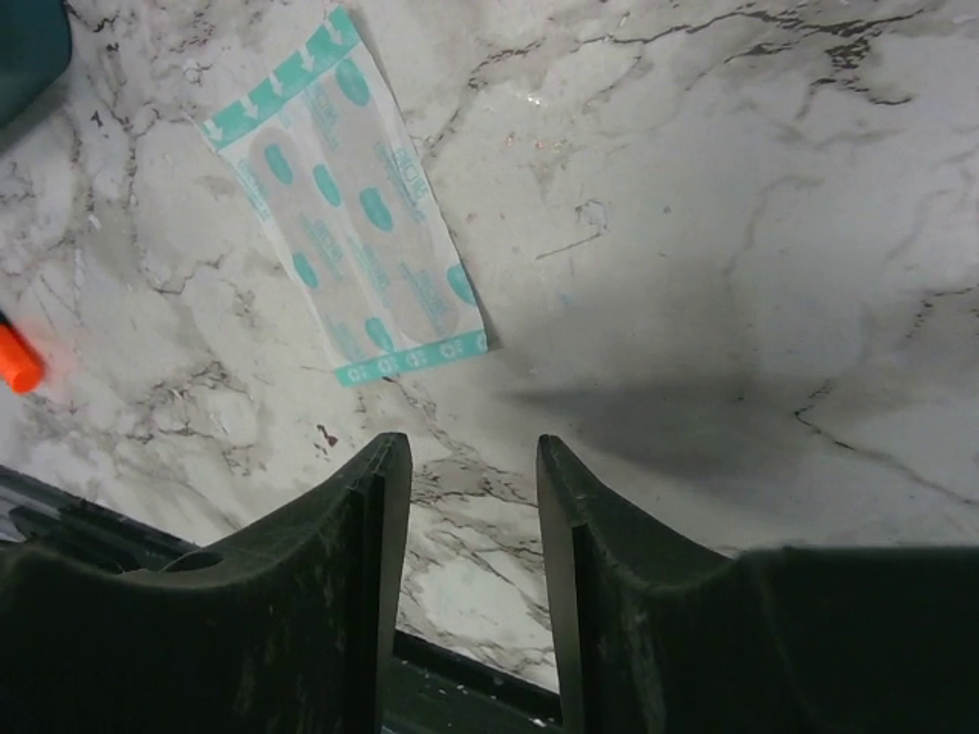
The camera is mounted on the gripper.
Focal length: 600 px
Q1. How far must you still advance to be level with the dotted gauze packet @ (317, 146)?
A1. 69 mm.

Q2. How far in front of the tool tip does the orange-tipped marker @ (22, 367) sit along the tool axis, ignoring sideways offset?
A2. 132 mm.

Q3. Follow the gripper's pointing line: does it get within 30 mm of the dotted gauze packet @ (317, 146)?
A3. Nope.

